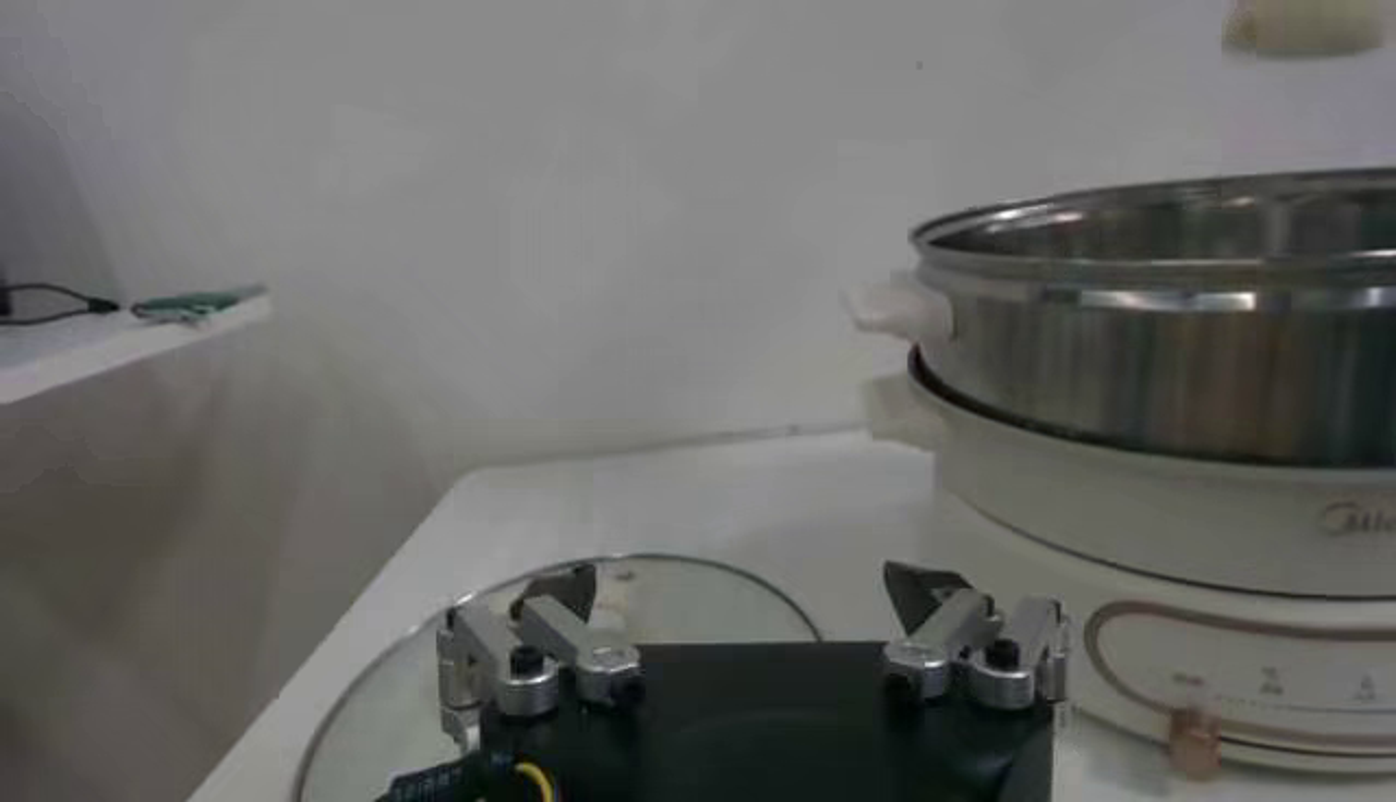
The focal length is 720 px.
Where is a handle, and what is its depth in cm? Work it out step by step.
Position in the image: (895, 308)
Opposite edges: (845, 306), (949, 306)
Apparent span = 949 - 845 = 104 px
Actual span ~ 5.0 cm
Distance = focal length * actual span / apparent span = 720 * 5.0 / 104 = 34.6 cm
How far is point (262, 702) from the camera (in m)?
0.870
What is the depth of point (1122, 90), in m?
0.600
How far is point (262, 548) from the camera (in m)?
0.796
